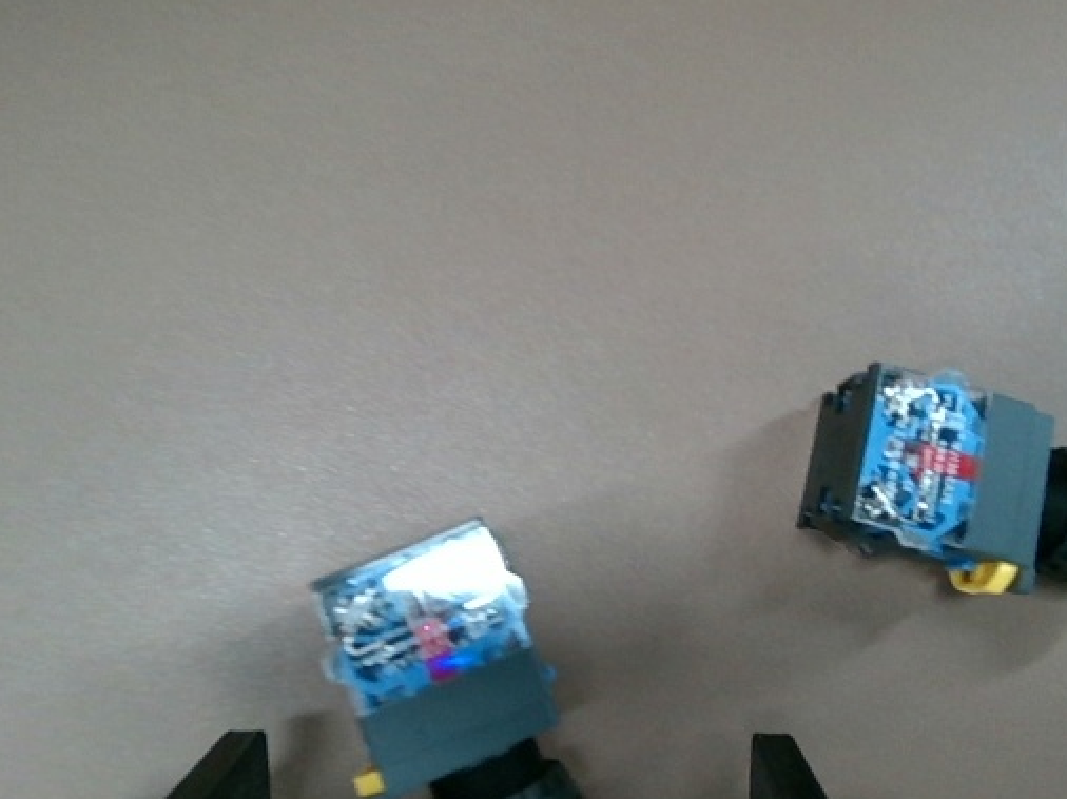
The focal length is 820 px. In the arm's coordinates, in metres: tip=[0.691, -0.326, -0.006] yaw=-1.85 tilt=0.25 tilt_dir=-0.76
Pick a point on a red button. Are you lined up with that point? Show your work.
Red button: at (456, 738)
Going straight down, the gripper lands at: (512, 752)
Gap right in the image ≈ -0.010 m
Gap up in the image ≈ 0.007 m
Image right, in the arm's axes = (cos(yaw), sin(yaw)) = (cos(-1.85), sin(-1.85)) = (-0.276, -0.961)
Image up, in the arm's axes = (-sin(yaw), cos(yaw)) = (0.961, -0.276)
Move = gap right × image right + gap up × image up = -0.010 × (-0.276, -0.961) + 0.007 × (0.961, -0.276) = (0.009, 0.008) m
Target = tip + move = (0.691, -0.326) + (0.009, 0.008) = (0.700, -0.318) m
Distance to move = √(0.009² + 0.008²) = 0.012 m
Lined up (within 0.02 m)? 0.012 < 0.02, so yes
